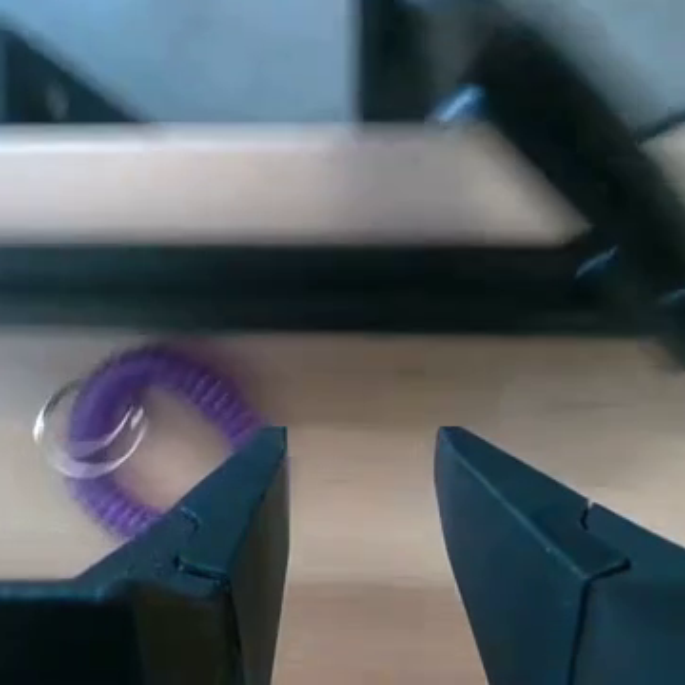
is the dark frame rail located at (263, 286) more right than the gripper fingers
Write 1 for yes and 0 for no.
0
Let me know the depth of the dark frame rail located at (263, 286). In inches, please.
5.3 inches
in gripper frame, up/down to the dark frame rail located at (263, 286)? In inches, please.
up: 0.8 inches
